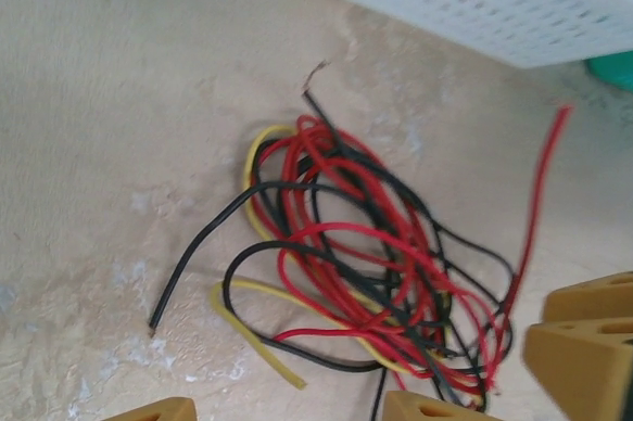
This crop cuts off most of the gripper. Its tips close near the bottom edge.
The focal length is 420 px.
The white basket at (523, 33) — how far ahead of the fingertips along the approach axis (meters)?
approx. 0.198 m
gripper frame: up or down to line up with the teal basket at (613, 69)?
up
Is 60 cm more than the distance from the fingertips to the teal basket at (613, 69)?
yes
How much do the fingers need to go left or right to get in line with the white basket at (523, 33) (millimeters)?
right by 133 mm
